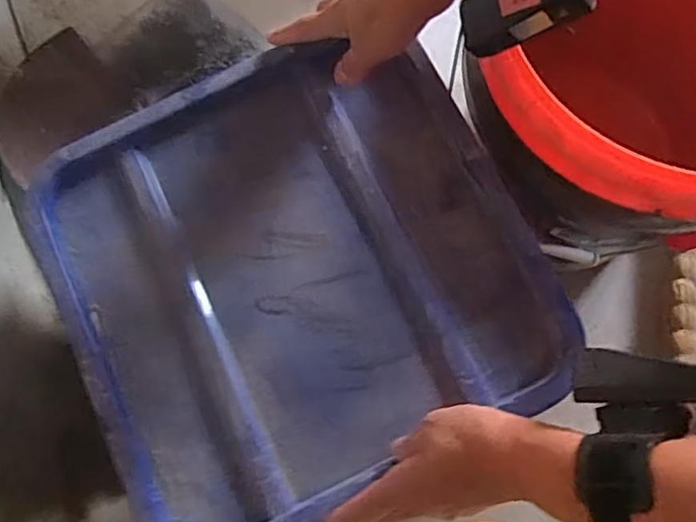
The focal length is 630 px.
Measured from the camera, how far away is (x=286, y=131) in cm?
49.7

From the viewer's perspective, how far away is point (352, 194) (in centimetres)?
47.9

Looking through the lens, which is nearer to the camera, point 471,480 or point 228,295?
point 471,480

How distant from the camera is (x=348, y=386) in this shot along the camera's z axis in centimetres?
46.0

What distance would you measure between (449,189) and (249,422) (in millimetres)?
228

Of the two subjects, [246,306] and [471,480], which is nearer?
[471,480]

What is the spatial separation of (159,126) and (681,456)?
41.7 centimetres

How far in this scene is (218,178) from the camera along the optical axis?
1.626 feet

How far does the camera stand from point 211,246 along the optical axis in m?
0.479

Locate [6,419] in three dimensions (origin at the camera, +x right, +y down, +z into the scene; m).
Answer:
(-0.297, 0.137, 0.561)

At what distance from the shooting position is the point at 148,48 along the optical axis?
90.5 cm

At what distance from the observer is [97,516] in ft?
2.102

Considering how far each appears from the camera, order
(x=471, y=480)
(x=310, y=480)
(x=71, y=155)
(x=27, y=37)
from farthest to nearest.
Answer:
(x=27, y=37) → (x=71, y=155) → (x=310, y=480) → (x=471, y=480)

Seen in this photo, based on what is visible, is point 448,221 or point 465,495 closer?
point 465,495

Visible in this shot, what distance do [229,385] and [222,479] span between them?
6.4 cm

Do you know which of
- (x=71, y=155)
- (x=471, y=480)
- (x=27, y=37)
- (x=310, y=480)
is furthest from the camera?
(x=27, y=37)

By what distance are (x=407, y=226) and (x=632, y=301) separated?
43.4 cm

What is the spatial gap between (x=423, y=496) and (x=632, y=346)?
1.614ft

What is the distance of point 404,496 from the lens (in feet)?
1.277

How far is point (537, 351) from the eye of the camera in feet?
1.470

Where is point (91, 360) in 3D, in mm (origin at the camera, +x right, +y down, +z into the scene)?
(-183, 70, 458)

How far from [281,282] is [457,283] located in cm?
13.2

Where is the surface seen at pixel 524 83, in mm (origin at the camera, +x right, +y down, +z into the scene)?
(126, -127, 442)
